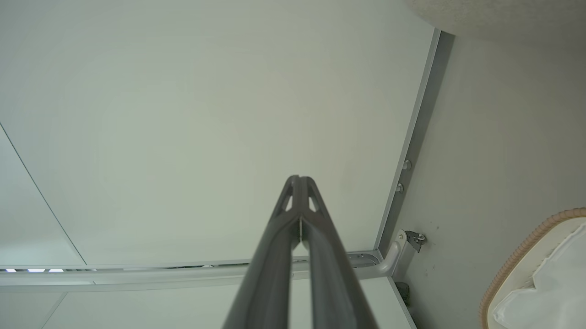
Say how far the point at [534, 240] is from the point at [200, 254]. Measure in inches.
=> Roughly 36 in
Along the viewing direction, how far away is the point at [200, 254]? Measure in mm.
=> Roughly 858 mm
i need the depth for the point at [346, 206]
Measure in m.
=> Roughly 0.82 m
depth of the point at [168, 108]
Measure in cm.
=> Roughly 60 cm
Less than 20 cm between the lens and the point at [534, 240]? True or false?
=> False
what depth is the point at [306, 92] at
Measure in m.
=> Roughly 0.61 m
